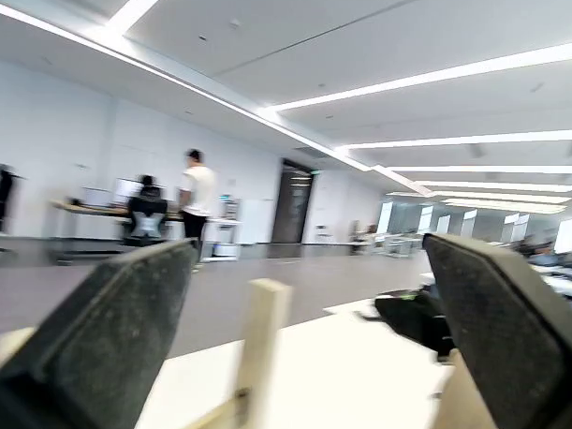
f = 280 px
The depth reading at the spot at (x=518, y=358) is 6 cm.
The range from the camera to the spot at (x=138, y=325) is 8 cm.
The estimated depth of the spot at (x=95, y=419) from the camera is 7 cm.
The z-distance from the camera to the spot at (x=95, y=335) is 7 cm.
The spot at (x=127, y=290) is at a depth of 7 cm.
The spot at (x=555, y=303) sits 6 cm from the camera.
